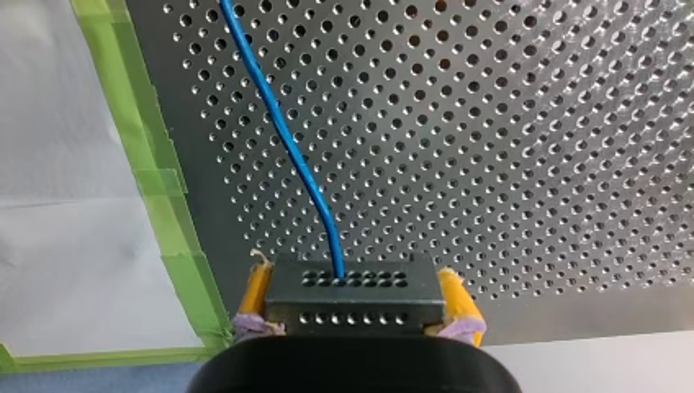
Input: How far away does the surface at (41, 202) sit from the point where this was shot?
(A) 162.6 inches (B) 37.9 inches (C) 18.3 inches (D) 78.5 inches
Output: (C) 18.3 inches
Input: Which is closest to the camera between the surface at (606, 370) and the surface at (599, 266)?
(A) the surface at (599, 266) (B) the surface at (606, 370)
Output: (A) the surface at (599, 266)
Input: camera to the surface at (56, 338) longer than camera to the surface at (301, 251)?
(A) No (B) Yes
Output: (B) Yes
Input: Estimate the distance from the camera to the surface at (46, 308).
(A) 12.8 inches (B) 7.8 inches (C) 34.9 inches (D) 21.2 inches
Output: (D) 21.2 inches
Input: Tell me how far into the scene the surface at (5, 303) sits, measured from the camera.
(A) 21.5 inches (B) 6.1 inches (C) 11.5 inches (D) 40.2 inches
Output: (A) 21.5 inches
